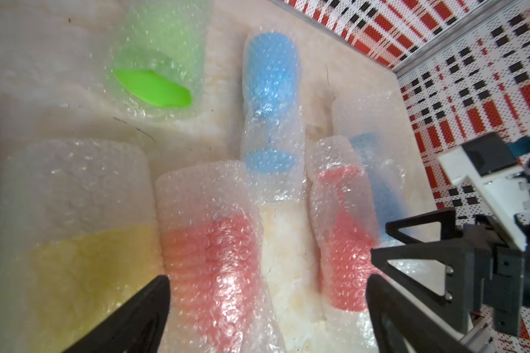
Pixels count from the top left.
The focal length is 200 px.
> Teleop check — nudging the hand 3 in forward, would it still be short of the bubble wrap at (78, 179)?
No.
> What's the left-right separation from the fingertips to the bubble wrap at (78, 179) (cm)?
Roughly 11.9 cm to the left.
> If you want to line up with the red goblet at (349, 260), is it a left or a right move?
I'd say right.
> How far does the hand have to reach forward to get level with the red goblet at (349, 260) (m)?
Close to 0.118 m.
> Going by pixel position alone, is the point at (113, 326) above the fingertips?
No.
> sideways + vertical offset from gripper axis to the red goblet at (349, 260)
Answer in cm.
Move 10.4 cm to the right and 12.2 cm down.
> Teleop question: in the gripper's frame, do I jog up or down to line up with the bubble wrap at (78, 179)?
Shift up.
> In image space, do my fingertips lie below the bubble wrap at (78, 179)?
Yes.
